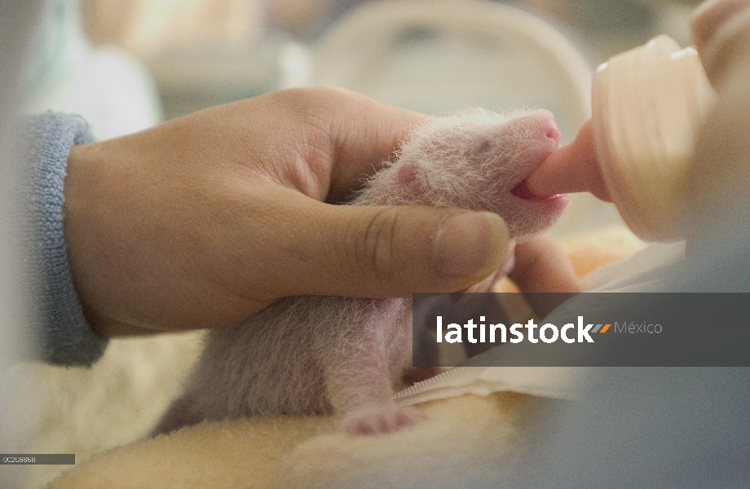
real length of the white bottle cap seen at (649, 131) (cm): 4.4
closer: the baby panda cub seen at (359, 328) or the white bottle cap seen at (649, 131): white bottle cap
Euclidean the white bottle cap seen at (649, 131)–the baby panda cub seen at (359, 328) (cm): 9.5
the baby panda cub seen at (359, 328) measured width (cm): 6.3
